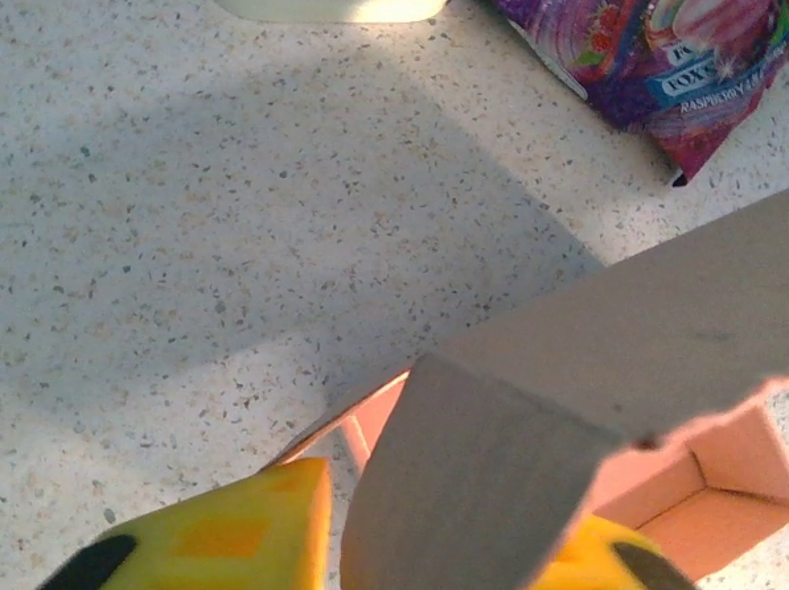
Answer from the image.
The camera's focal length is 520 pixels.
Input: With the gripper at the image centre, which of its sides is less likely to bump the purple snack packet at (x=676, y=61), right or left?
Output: left
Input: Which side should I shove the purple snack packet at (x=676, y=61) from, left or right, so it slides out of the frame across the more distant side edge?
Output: right
